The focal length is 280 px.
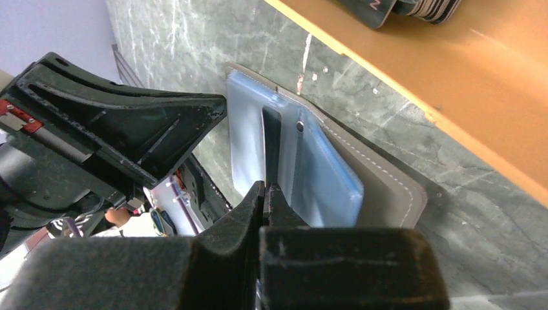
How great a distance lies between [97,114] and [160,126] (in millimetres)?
39

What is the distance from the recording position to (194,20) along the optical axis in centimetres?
23.1

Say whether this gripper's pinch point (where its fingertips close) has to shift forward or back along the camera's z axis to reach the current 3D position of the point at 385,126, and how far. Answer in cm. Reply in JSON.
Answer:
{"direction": "back", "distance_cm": 3.1}

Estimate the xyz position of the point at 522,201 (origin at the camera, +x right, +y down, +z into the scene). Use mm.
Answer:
(77, 15, 88)

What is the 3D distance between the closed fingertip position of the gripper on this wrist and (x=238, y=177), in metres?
0.09

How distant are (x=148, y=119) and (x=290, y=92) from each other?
0.10 m

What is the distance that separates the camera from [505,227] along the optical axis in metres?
0.09

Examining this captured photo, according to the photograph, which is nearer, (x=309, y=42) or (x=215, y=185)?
(x=309, y=42)

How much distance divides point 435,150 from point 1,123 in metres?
0.20

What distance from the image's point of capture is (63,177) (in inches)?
6.91

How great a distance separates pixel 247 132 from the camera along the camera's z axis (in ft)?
0.64

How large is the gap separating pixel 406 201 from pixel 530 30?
6.8cm

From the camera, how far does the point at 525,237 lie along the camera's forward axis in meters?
0.09

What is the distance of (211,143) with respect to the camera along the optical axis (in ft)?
0.97

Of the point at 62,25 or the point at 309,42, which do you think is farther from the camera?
the point at 62,25

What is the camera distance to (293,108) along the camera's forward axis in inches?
6.02

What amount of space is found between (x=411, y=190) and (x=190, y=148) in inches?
6.33

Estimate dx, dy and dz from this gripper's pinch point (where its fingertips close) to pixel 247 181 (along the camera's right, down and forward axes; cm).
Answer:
(-1.9, 0.3, 7.1)

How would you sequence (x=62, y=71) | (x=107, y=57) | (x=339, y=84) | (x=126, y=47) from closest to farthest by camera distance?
(x=339, y=84)
(x=62, y=71)
(x=126, y=47)
(x=107, y=57)

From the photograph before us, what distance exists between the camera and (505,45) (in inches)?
2.99

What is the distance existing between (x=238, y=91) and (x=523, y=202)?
155mm

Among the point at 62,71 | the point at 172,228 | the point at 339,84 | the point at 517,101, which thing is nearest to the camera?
the point at 517,101

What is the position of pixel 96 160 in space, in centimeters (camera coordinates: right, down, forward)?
(-12.3, 0.5, 18.7)

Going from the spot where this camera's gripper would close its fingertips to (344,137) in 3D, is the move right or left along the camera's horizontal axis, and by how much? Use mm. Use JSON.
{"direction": "right", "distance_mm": 37}

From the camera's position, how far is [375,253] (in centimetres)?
3.2

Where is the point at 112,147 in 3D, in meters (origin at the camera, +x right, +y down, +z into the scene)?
(-0.109, -0.004, 0.182)

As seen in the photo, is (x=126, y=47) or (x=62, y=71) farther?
(x=126, y=47)
